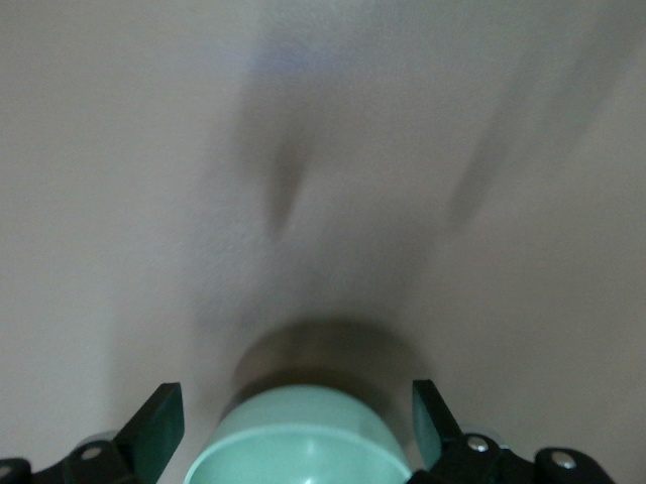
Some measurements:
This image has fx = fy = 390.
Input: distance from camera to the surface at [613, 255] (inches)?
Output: 8.1 in
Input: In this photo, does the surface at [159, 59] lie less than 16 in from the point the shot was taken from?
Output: yes
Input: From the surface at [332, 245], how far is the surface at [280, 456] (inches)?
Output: 5.8 in
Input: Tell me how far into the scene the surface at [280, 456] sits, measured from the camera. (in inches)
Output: 10.0 in
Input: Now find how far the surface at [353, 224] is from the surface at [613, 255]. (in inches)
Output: 5.5 in
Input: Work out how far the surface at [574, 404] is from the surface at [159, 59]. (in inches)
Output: 12.2 in
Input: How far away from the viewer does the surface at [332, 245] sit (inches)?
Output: 8.3 in
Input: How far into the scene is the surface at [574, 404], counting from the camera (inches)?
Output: 9.8 in
